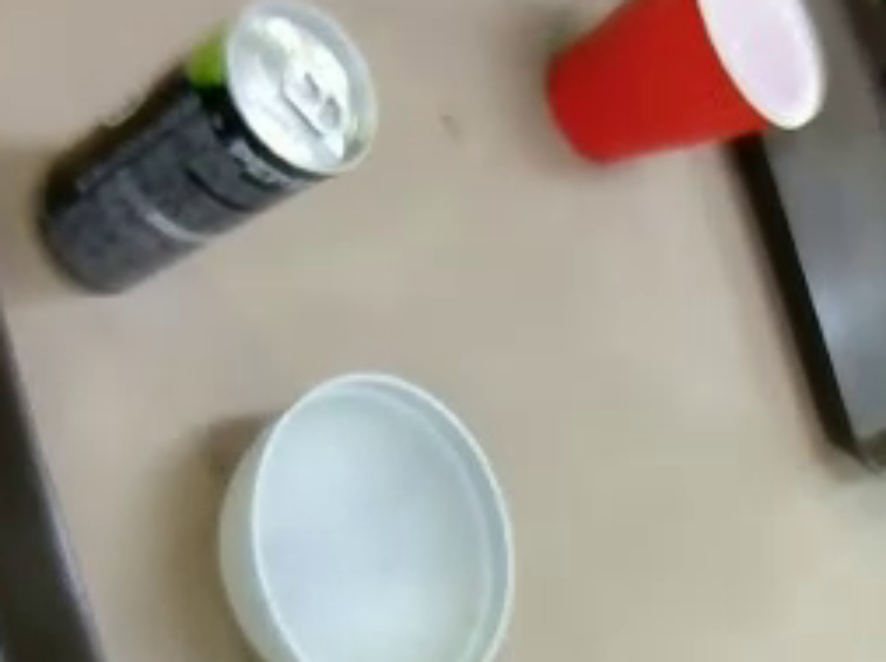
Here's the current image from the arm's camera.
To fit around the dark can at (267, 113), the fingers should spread five centimetres.
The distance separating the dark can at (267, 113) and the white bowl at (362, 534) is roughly eighteen centimetres.
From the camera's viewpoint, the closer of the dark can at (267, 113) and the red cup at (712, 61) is the dark can.
